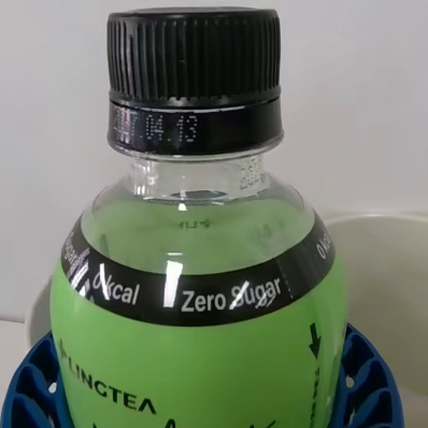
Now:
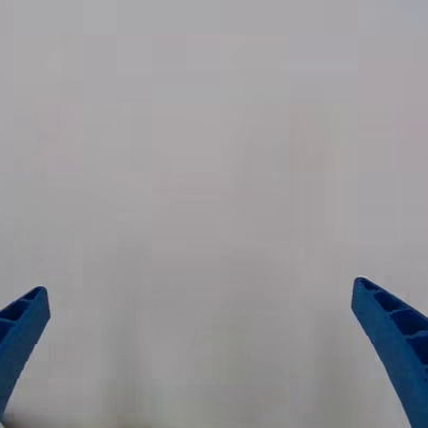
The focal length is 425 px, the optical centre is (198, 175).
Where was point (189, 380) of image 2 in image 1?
[347, 171]
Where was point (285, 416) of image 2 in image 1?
[423, 188]
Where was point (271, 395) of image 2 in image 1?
[411, 172]
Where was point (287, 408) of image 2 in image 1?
[424, 181]
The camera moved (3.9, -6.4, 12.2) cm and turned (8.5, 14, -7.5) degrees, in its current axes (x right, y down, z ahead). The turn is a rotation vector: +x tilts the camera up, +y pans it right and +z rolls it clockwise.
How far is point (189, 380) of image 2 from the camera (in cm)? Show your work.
In image 1: (347, 171)
Lens distortion: small
With the camera's turn undone = (347, 171) rotated by (-8.5, -14, 7.5) degrees = (234, 245)
Parallax in y = 245 - 380 = -135 px
Pixels from centre = 245 - 175 = 70 px
Depth = (focal length × move down - pixels from centre × move ahead) / parallax = (425 × (-6.4) - 70 × 12.2) / (-135) = (-2720 - 854) / (-135) = -3574 / (-135) = 26.5 cm
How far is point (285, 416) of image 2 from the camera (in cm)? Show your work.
In image 1: (423, 188)
Lens distortion: too large to triangulate
Estimated depth ≈ 25.8 cm
